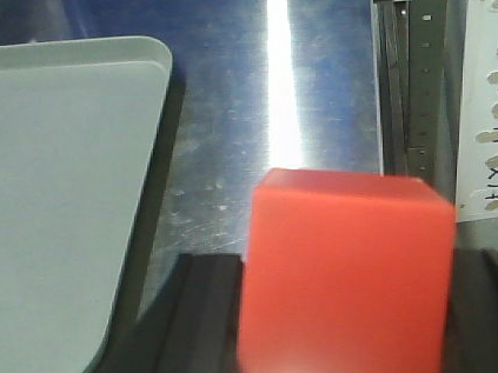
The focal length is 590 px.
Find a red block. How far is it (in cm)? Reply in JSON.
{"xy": [347, 273], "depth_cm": 9.3}
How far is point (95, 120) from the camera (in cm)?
38.0
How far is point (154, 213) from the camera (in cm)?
33.7
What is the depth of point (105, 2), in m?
0.465
